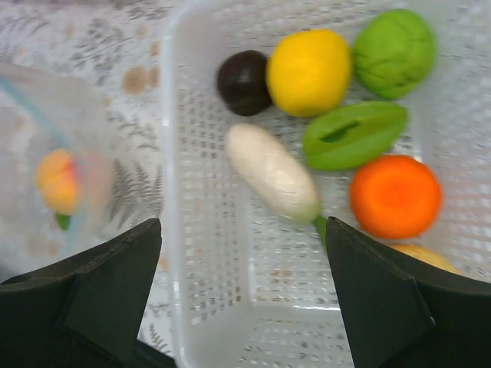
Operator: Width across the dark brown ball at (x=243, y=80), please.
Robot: 5.0 centimeters
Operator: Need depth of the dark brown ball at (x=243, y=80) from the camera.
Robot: 29.0 centimeters
